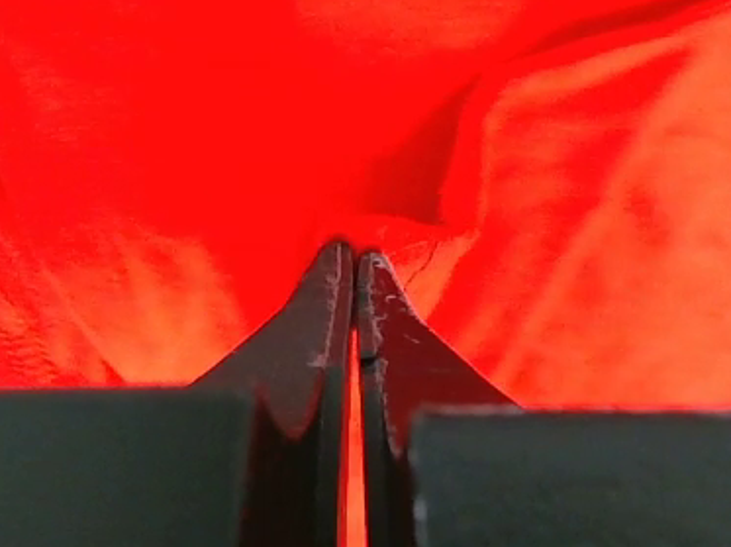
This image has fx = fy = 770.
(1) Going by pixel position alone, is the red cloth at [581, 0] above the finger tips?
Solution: Yes.
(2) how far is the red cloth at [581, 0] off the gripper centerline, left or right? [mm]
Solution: Right: 47mm.
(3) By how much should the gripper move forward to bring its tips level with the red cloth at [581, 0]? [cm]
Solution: 5.2cm.
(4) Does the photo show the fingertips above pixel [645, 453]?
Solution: Yes.
